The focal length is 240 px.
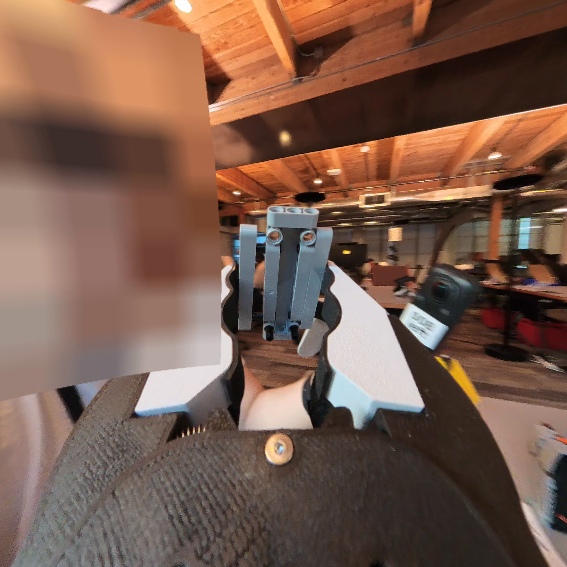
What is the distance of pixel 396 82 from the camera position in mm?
2420

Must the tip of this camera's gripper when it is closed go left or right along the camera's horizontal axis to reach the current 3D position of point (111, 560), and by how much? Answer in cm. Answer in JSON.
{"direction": "left", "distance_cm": 2.5}

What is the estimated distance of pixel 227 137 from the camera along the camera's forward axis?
3.254 m

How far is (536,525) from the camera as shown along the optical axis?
12.76 inches

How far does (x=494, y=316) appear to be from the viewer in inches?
147.39

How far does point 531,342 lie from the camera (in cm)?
292.9

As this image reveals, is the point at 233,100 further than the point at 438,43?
Yes

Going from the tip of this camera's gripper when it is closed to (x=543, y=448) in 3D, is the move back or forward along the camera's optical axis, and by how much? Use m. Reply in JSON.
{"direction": "forward", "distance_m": 0.179}

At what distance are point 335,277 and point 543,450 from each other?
0.467 meters

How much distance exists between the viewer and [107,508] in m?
0.042

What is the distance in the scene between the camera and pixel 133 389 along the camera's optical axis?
66mm

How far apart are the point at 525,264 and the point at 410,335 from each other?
4.686 metres

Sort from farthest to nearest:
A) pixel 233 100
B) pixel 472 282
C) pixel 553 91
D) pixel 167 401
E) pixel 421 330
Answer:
pixel 233 100, pixel 553 91, pixel 421 330, pixel 472 282, pixel 167 401

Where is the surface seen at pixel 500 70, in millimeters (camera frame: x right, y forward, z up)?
(1927, 2113, 1890)

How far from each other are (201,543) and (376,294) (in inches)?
88.80

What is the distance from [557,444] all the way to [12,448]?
640 mm

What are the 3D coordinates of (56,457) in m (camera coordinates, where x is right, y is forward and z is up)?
(-0.241, 0.252, -0.184)

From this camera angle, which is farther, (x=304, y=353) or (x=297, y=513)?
(x=304, y=353)

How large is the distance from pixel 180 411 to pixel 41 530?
0.028m

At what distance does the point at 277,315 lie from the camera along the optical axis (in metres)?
0.146

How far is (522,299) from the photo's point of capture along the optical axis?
2841 mm

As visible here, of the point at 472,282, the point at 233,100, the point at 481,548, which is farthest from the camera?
the point at 233,100

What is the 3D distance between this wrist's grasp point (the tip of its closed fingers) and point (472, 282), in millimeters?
176

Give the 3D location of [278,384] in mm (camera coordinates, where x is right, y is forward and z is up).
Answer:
(-48, 2110, -892)

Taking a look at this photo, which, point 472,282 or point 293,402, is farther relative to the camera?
point 293,402

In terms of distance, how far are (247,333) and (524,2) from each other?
436.2 centimetres

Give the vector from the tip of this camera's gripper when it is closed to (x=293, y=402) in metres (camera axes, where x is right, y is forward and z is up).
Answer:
(0.018, 0.221, -0.200)
